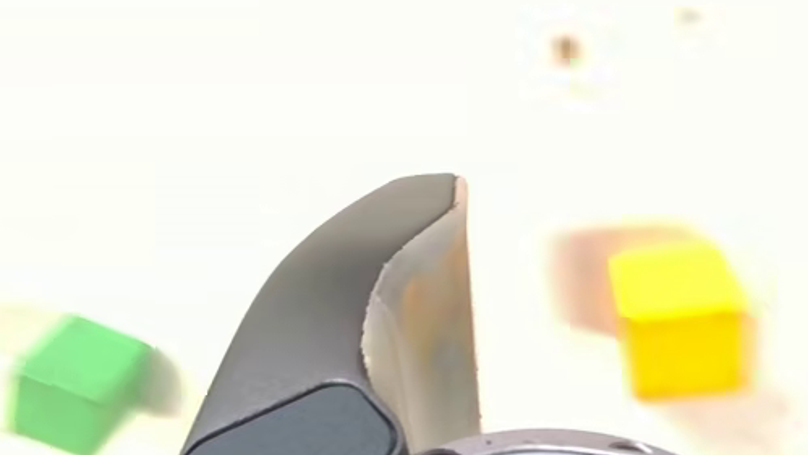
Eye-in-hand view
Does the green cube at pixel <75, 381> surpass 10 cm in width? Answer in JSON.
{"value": false}
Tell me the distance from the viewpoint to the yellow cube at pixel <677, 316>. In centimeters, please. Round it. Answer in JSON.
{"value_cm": 22}
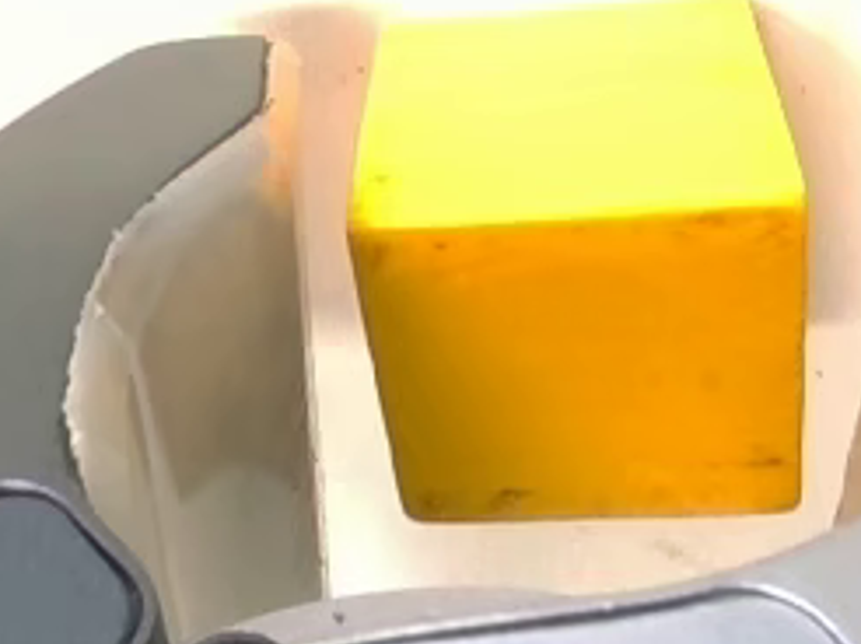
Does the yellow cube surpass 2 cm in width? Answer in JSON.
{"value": true}
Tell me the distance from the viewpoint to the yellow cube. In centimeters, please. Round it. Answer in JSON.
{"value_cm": 12}
